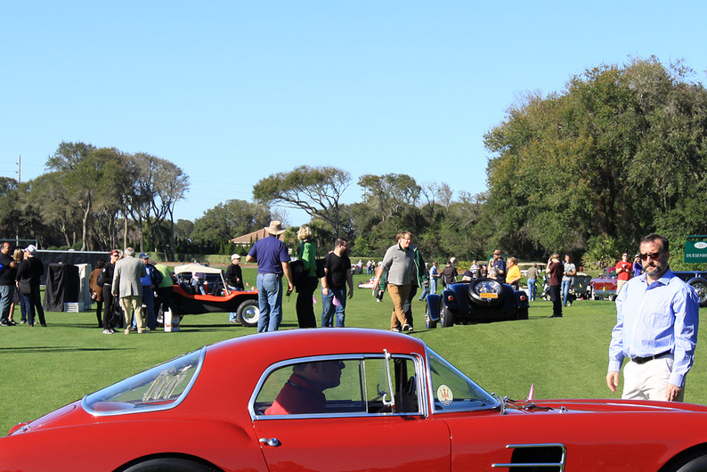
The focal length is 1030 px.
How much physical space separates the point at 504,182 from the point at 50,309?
42801 mm

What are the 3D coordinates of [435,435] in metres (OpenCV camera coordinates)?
(0.39, 0.94, 4.80)

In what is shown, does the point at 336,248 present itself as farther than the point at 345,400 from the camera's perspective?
Yes

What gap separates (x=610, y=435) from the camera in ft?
15.7

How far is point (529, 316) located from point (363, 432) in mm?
21750

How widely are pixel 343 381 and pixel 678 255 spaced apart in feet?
182

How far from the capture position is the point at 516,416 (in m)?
4.92

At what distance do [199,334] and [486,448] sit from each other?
18.6 metres

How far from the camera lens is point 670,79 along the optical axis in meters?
59.9

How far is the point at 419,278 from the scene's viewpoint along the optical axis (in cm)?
2026

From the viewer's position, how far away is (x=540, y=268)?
57384mm

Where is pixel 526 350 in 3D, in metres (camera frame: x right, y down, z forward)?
(3.00, 1.99, 17.62)

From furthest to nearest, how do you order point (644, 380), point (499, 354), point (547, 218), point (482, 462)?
point (547, 218), point (499, 354), point (644, 380), point (482, 462)

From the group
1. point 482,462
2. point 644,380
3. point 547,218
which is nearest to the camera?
point 482,462

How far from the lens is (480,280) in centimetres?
2474

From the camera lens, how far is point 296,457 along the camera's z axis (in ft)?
15.7

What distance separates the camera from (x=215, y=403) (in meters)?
4.96

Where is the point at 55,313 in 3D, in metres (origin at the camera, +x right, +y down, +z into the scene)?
(-8.55, 2.24, 30.62)

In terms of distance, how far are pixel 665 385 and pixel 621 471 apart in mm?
1904

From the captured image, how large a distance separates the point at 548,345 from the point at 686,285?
11760mm

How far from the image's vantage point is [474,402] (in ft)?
16.6

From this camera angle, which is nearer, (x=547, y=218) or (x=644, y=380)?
(x=644, y=380)

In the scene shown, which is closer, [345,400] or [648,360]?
[345,400]
